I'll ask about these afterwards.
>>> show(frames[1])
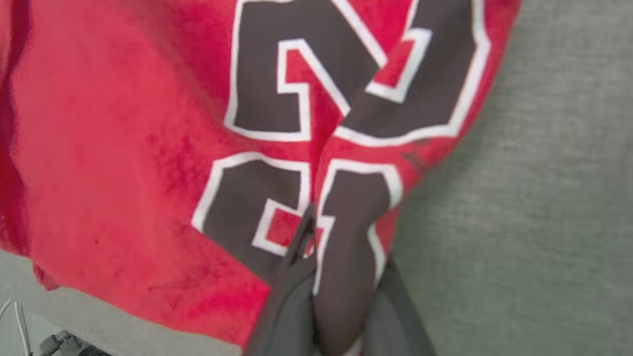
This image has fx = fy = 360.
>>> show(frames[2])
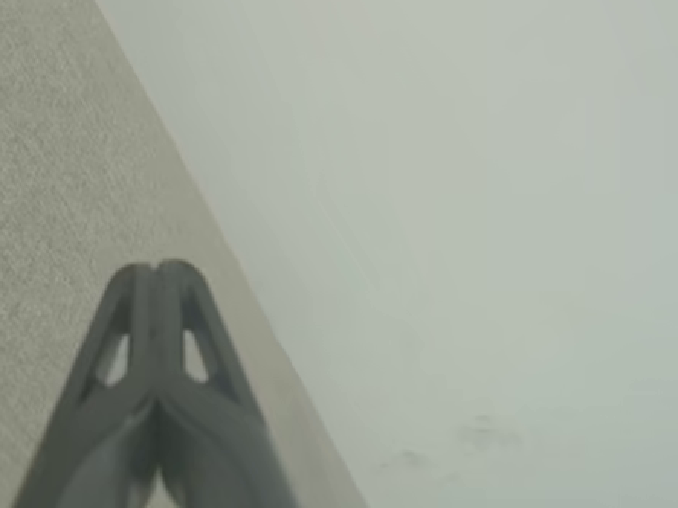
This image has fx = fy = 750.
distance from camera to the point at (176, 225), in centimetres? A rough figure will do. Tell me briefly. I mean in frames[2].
The depth is 41 centimeters.
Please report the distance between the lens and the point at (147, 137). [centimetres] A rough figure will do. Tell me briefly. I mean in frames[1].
About 12 centimeters from the camera.
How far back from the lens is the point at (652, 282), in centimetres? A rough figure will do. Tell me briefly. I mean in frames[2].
About 83 centimeters from the camera.
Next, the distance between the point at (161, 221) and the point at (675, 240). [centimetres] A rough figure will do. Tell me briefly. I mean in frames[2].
I get 58 centimeters.
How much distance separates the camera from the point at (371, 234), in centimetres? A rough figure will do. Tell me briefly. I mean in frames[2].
I'd say 76 centimeters.
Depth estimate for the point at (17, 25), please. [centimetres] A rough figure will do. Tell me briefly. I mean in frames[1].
The depth is 16 centimeters.
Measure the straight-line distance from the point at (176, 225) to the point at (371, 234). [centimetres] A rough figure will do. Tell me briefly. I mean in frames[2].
38 centimeters or so.
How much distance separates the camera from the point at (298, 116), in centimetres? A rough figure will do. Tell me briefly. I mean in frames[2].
Roughly 68 centimeters from the viewpoint.
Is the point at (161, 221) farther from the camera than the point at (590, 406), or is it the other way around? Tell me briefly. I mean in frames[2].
It's the point at (590, 406).
